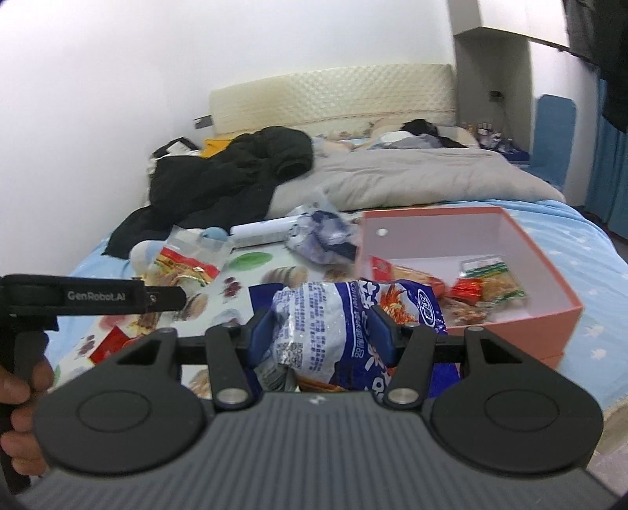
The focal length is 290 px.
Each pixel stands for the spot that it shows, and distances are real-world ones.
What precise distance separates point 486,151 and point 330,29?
4.566 feet

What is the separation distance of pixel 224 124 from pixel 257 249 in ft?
5.338

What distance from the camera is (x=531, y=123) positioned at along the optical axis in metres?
1.383

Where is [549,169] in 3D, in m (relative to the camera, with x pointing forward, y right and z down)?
(1.299, 1.382, -0.444)

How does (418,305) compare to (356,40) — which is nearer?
(418,305)

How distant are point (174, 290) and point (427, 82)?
2.100m

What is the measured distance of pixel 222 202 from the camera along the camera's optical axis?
0.826 m

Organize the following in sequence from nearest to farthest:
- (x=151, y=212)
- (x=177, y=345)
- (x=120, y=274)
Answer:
(x=177, y=345), (x=120, y=274), (x=151, y=212)

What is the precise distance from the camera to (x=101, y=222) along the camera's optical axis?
1.356 metres

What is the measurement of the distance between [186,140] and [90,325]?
6.342 ft

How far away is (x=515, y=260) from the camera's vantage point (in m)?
0.456

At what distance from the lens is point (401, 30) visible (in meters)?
1.590

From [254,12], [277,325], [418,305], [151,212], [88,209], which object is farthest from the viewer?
[254,12]

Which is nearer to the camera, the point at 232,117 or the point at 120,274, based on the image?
the point at 120,274

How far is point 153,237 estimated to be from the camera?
0.789 m

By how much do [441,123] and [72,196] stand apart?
2.223m

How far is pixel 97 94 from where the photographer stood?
1199 mm

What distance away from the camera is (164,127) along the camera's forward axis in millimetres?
2007

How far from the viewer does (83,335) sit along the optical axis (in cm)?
47.4

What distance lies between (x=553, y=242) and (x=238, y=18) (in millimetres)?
2317

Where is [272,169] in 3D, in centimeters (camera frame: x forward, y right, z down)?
(91.9, -15.2, -23.9)

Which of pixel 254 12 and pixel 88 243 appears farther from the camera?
pixel 254 12

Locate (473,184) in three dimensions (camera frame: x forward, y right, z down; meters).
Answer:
(0.796, 0.476, -0.181)
